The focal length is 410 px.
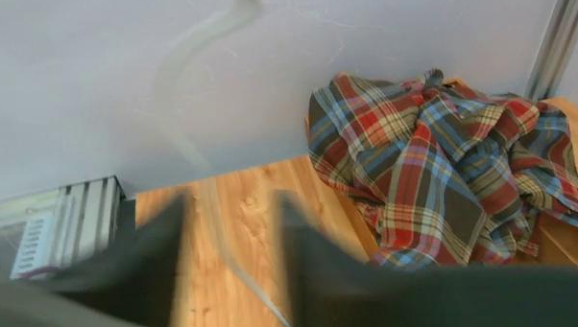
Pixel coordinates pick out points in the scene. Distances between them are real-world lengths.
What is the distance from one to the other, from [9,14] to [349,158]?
437 millimetres

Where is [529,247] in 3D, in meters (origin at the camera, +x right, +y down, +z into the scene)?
(0.250, 0.088, 0.459)

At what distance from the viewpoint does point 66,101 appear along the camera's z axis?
0.542 meters

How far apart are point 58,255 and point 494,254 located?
0.523 m

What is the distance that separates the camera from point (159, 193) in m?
0.622

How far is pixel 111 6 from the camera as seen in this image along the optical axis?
0.479m

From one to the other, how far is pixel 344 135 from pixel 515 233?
7.77 inches

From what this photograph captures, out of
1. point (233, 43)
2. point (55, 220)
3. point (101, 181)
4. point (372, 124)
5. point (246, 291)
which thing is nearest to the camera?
point (372, 124)

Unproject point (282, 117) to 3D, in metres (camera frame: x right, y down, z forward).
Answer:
(-0.011, -0.073, 0.650)

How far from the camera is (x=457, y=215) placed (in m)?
0.403

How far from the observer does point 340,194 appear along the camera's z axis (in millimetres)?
569

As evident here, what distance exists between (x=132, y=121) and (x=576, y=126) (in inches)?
26.13

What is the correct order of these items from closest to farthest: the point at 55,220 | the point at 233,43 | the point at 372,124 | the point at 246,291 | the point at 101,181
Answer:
the point at 372,124 → the point at 246,291 → the point at 233,43 → the point at 55,220 → the point at 101,181

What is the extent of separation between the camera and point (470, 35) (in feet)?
2.095

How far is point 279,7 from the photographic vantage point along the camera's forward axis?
0.535m

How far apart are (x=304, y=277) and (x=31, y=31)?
0.569 meters

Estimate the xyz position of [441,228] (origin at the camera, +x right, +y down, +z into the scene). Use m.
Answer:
(0.133, 0.057, 0.379)

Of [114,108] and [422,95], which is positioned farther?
[114,108]

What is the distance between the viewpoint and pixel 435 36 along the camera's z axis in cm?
62.5

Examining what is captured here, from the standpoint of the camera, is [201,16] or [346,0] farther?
[346,0]

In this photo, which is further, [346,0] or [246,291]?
[346,0]

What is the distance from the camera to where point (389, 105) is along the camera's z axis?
18.13 inches

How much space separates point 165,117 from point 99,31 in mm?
155
